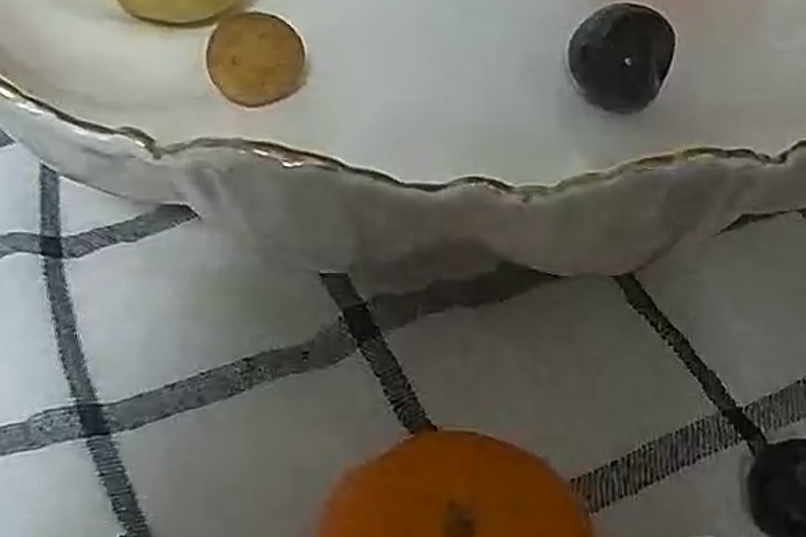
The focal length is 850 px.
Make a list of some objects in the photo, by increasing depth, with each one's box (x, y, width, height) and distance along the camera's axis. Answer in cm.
1. dark blueberry: [567, 3, 109, 111]; 20.3 cm
2. small brown fruit: [206, 11, 100, 96]; 20.8 cm

